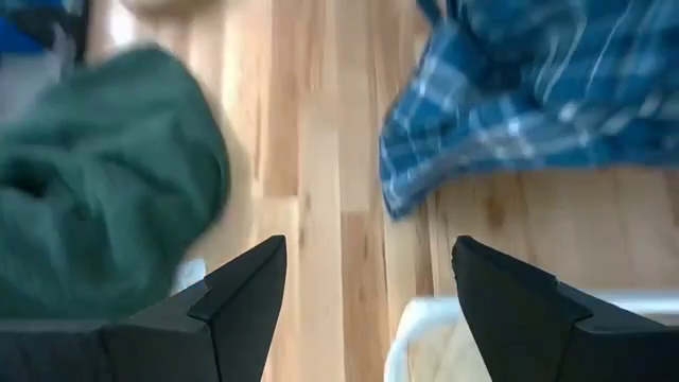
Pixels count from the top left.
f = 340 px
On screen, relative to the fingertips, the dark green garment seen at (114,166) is higher.
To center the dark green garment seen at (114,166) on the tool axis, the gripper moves 246 millimetres left and 37 millimetres down.
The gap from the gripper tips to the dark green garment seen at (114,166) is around 348 millimetres.
